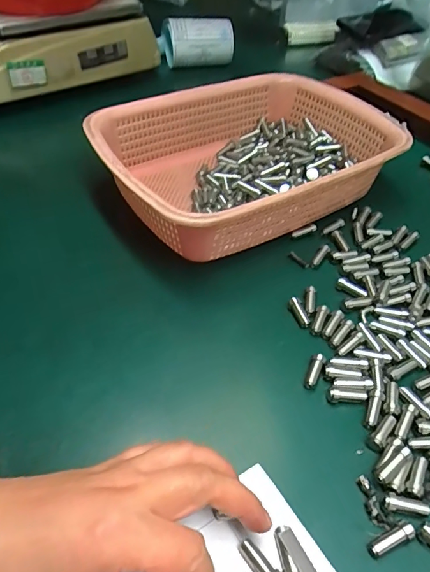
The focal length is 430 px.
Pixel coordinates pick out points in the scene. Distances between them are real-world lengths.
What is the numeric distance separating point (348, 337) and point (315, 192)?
138mm

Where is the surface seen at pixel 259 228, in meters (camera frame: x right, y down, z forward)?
(0.040, -0.052, 0.393)

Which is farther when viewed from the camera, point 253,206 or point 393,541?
point 253,206

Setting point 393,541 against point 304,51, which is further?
point 304,51

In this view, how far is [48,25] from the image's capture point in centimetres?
57.9

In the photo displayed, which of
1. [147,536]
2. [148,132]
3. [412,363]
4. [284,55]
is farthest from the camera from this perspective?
[284,55]

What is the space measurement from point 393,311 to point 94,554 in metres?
0.284

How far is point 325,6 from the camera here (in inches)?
32.04

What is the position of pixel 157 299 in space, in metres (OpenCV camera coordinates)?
(-0.050, 0.012, 0.384)

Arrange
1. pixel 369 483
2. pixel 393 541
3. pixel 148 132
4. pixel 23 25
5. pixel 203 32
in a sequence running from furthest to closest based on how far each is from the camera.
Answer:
pixel 203 32 → pixel 23 25 → pixel 148 132 → pixel 369 483 → pixel 393 541

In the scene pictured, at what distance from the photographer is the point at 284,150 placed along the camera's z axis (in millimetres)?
479

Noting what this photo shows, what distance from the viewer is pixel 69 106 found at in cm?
65.5

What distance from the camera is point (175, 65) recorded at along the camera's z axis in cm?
73.0

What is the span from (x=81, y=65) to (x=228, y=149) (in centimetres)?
28.5

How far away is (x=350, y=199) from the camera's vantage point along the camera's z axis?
458 mm

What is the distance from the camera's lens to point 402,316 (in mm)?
358

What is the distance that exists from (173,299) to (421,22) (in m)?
0.704

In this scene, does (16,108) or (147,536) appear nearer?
(147,536)

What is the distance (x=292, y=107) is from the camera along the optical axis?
0.555 metres

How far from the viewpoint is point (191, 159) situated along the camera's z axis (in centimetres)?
52.6

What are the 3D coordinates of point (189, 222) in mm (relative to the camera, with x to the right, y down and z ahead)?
(-19, -49, 333)

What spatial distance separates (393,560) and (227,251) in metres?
0.256

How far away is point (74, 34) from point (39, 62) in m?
0.061
